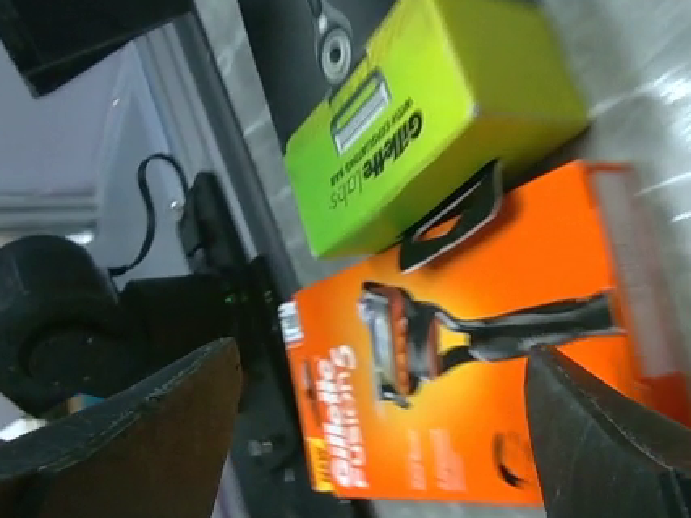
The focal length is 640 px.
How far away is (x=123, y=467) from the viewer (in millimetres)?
95

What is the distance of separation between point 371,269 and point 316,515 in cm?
17.1

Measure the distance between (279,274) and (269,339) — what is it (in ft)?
0.128

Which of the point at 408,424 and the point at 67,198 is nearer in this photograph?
the point at 408,424

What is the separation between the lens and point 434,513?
10.89 inches

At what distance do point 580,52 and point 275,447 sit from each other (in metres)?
0.278

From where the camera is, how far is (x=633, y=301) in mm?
174

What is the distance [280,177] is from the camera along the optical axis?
0.373 meters

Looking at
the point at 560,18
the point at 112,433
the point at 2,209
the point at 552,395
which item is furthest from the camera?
the point at 2,209

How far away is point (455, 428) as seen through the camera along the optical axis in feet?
0.744

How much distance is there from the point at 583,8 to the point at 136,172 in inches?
18.73

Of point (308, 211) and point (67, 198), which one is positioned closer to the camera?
point (308, 211)

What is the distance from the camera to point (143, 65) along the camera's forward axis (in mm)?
535

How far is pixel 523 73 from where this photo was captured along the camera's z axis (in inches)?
7.35

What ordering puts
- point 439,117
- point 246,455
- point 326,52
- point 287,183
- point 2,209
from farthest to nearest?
point 2,209 → point 246,455 → point 287,183 → point 326,52 → point 439,117

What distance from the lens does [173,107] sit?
501mm

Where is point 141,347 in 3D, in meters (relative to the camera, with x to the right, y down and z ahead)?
(-0.110, 0.048, 0.354)

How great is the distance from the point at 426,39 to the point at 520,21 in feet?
0.119

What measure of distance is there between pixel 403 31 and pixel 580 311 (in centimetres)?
9.8

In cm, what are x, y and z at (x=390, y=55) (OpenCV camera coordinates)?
(1.4, -6.2, 19.7)

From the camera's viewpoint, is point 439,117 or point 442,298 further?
point 442,298

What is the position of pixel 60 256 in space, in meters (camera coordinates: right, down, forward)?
(-0.148, -0.001, 0.343)

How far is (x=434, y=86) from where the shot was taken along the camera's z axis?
0.181 m
